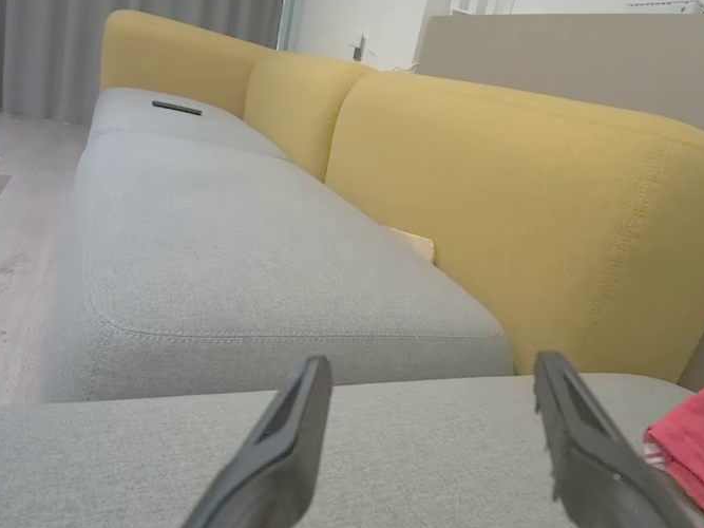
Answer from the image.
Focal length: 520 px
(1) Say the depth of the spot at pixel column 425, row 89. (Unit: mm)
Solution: It's 1218mm away.
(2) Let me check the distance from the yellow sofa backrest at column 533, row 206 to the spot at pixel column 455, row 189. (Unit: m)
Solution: 0.222m
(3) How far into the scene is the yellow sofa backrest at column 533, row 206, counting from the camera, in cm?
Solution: The depth is 78.8cm.
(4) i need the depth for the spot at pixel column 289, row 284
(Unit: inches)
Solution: 25.2in.
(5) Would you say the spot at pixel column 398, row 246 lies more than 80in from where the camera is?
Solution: no
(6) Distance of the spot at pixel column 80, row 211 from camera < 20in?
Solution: no
